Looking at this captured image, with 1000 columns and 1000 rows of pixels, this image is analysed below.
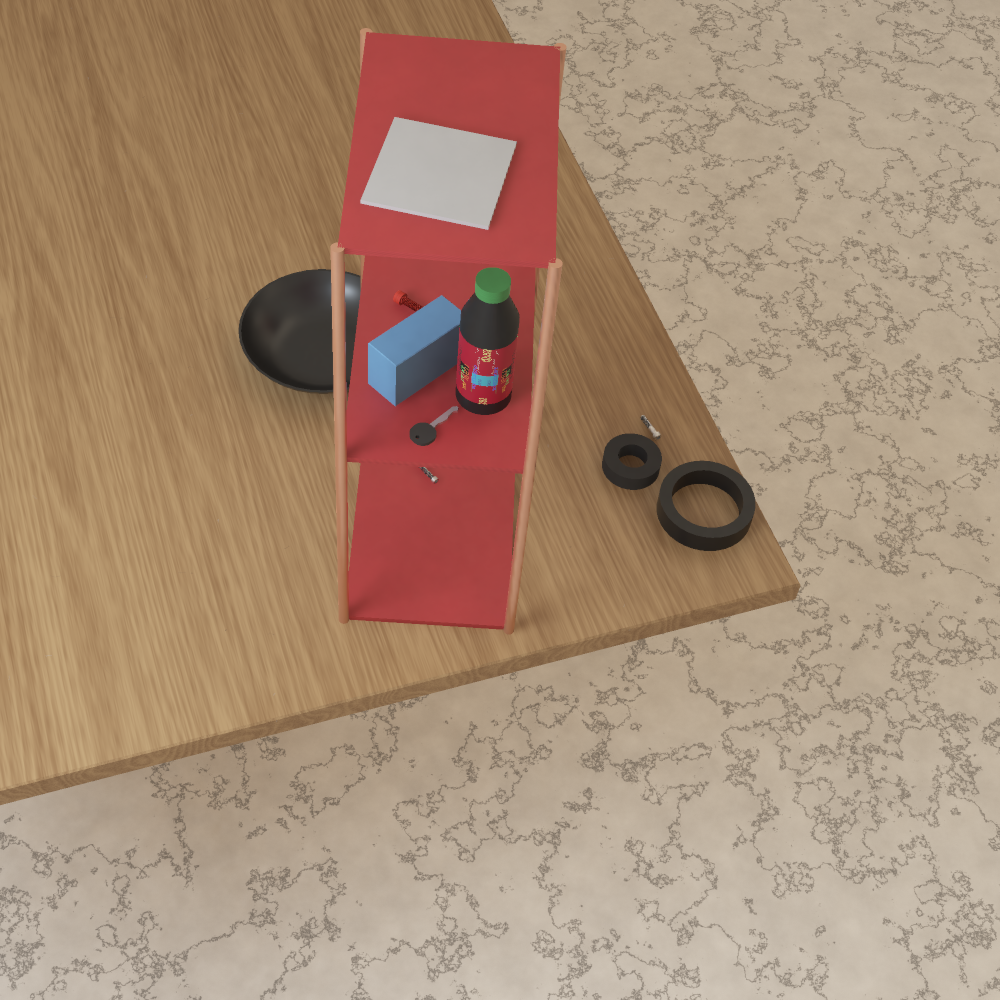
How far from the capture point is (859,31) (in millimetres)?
3762

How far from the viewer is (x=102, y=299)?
6.293ft

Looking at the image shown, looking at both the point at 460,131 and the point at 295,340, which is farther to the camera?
the point at 295,340

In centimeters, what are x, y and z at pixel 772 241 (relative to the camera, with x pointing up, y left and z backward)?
(51.4, -54.2, -333.5)

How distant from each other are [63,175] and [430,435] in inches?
31.36

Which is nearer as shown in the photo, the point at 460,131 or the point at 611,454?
the point at 460,131

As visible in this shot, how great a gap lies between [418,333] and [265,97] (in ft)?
2.578

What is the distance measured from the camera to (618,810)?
8.394 ft

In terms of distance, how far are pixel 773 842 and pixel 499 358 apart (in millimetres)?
1332

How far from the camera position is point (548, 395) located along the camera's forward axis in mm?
1874

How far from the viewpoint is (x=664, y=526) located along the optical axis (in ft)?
5.803

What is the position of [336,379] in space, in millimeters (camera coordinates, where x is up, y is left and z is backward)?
(99, 135, -1382)

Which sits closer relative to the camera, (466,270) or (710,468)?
(466,270)

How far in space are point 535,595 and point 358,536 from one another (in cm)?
19.3

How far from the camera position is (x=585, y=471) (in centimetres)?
181.3

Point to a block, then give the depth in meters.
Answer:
(415, 351), 1.477 meters

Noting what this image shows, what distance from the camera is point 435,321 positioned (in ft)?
4.923

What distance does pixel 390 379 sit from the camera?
1.487m
